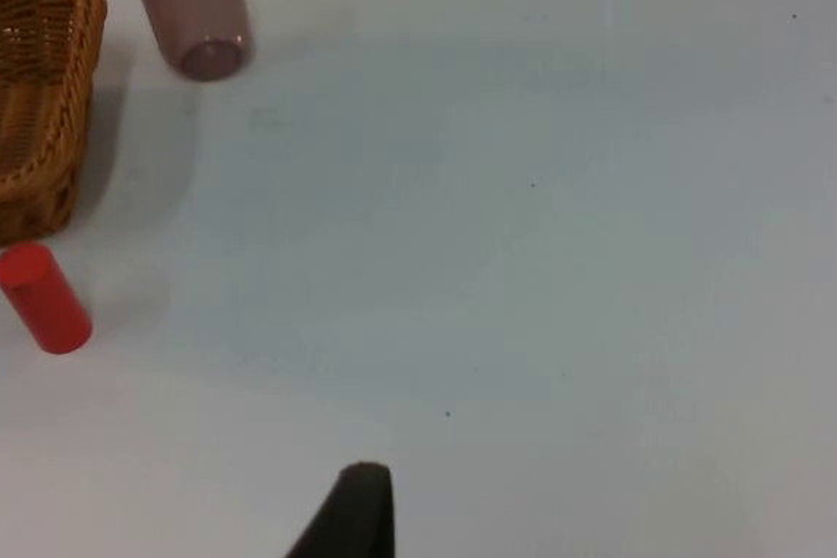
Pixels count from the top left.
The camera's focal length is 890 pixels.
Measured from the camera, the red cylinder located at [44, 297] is 43.0 centimetres away.
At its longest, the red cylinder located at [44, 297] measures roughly 6.2 centimetres.
